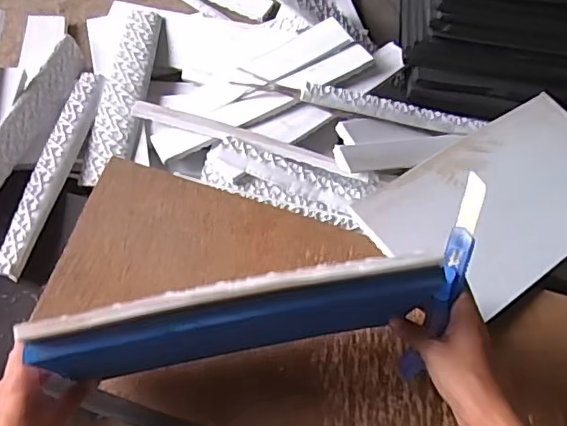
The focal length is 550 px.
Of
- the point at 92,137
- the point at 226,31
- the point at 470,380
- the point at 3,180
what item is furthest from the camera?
the point at 226,31

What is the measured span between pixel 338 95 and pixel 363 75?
5.0 centimetres

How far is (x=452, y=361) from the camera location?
0.426 m

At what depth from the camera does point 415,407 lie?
52.1cm

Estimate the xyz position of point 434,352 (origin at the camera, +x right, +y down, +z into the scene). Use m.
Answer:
(0.114, 0.105, 0.437)

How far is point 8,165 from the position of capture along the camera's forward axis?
58.1cm

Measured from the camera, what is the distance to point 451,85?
67.4cm

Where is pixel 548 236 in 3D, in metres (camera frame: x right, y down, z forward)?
(0.271, 0.023, 0.593)

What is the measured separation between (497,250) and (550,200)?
8.8cm

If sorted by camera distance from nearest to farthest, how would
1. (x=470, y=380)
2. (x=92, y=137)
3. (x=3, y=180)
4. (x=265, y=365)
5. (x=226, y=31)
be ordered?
(x=470, y=380) < (x=265, y=365) < (x=3, y=180) < (x=92, y=137) < (x=226, y=31)

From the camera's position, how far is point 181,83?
0.709m

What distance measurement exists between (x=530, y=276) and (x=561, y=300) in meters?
0.036

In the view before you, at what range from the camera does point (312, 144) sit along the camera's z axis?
0.643m

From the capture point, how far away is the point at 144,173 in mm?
596

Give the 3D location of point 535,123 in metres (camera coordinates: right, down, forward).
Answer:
(0.291, -0.105, 0.658)

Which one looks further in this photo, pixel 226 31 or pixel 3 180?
pixel 226 31

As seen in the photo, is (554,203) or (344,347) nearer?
(344,347)

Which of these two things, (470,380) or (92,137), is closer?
(470,380)

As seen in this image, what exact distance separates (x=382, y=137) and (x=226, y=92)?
7.69 inches

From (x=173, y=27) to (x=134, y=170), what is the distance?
25.8cm

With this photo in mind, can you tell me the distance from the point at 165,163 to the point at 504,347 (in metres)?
0.400

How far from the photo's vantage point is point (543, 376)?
21.19 inches

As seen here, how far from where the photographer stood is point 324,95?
64.6cm
